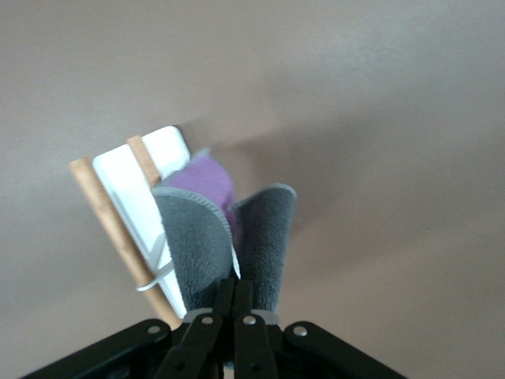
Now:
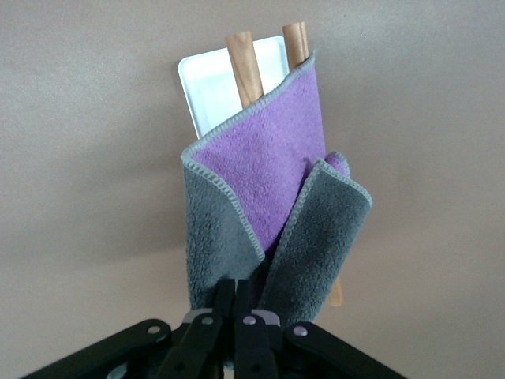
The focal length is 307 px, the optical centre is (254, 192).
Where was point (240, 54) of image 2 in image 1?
[78, 173]
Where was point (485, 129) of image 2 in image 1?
[394, 163]
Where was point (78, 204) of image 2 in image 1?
[39, 276]
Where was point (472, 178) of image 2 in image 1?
[396, 208]
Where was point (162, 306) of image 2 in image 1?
hidden
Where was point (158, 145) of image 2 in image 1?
[92, 223]
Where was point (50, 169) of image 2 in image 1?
[14, 252]
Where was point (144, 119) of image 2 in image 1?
[77, 205]
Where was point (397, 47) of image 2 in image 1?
[280, 111]
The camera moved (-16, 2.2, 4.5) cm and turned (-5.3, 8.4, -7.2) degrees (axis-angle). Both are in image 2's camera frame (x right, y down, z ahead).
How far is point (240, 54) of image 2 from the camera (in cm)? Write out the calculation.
Match in image 1: (78, 173)
Lens distortion: small
Corrected for the turn = (78, 173) rotated by (5.3, -8.4, 7.2) degrees = (15, 113)
Parallax in x = 15 − 240 = -225 px
Pixels from centre = 15 − 254 = -239 px
Depth = (focal length × move right − pixels from centre × move ahead) ÷ parallax = (307 × (-16) − (-239) × 4.5) ÷ (-225) = (-4912 − (-1075.5)) ÷ (-225) = -3836.5 ÷ (-225) = 17.1 cm
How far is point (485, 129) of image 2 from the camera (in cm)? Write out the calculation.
Match in image 1: (394, 163)
Lens distortion: small
Corrected for the turn = (394, 163) rotated by (5.3, -8.4, 7.2) degrees = (348, 151)
Parallax in x = 348 − 485 = -137 px
Pixels from centre = 348 − 254 = 94 px
Depth = (focal length × move right − pixels from centre × move ahead) ÷ parallax = (307 × (-16) − 94 × 4.5) ÷ (-137) = (-4912 − 423) ÷ (-137) = -5335 ÷ (-137) = 38.9 cm
